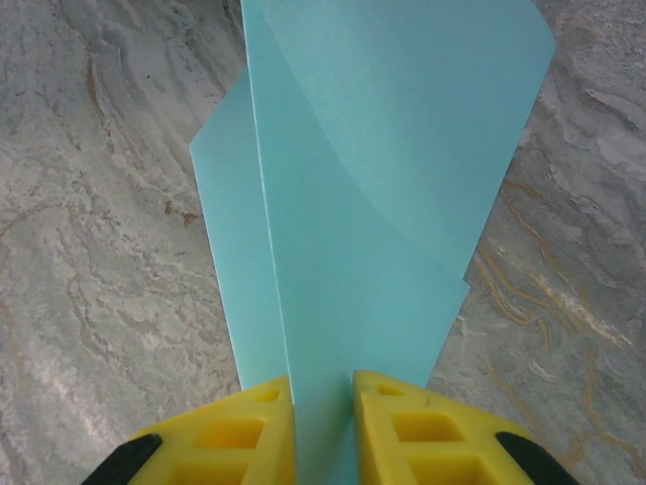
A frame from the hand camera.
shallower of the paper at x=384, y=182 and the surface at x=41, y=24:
The paper at x=384, y=182.
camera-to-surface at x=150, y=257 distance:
121 millimeters.
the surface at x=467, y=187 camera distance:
126 millimeters.
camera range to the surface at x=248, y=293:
116 millimeters.
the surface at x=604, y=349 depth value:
113 millimeters.
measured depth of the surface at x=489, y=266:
121 millimeters.
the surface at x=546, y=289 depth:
118 millimeters.
